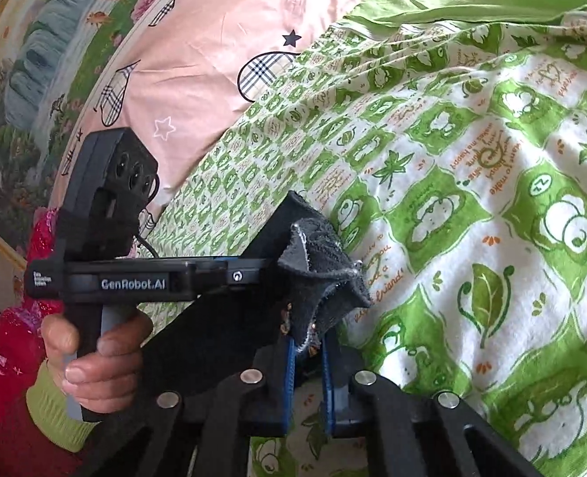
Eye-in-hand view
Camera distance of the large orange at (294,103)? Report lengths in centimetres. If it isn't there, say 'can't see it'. can't see it
